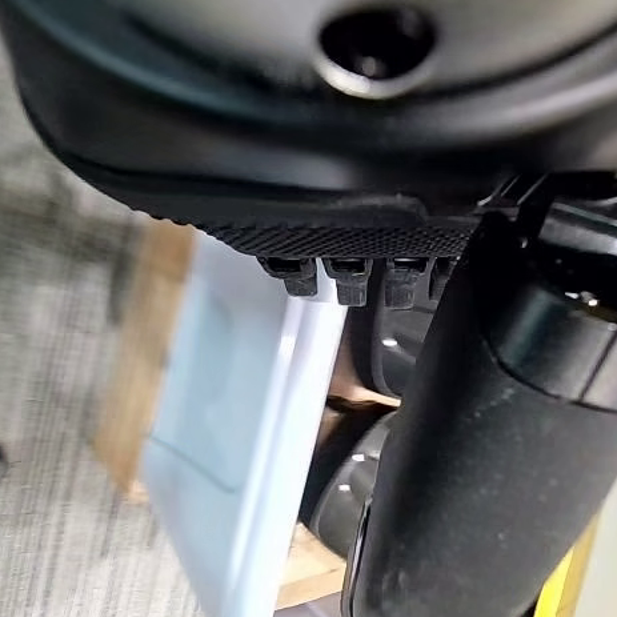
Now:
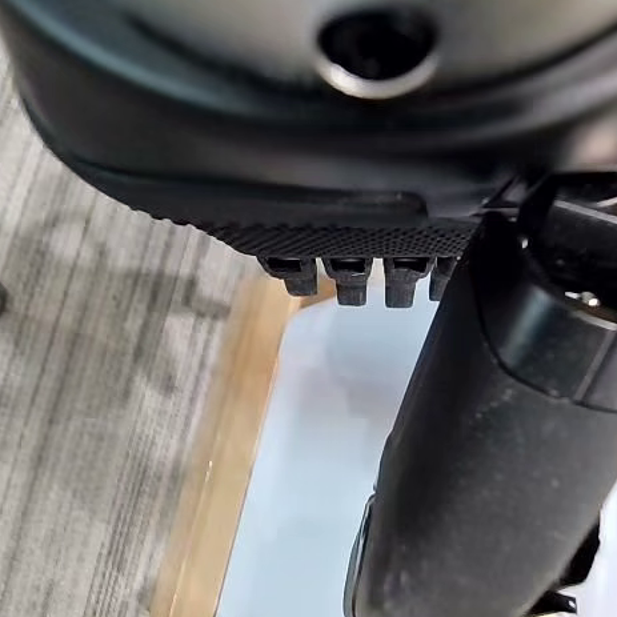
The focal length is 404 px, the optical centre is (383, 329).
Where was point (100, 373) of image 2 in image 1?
[11, 188]
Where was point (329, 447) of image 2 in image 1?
hidden
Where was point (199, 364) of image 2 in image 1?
hidden
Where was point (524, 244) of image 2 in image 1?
on the gripper
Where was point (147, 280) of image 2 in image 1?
hidden
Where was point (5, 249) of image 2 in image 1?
out of view
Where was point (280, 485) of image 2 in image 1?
[201, 297]
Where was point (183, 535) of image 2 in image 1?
[113, 365]
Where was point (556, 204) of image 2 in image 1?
on the gripper
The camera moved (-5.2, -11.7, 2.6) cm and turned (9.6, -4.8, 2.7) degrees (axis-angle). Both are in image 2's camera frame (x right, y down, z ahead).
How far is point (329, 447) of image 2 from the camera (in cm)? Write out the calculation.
Match in image 1: hidden, so can't triangulate
Depth ≈ 38.0 cm
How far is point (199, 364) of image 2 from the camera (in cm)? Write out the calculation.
Match in image 1: hidden, so can't triangulate
Depth ≈ 56.8 cm
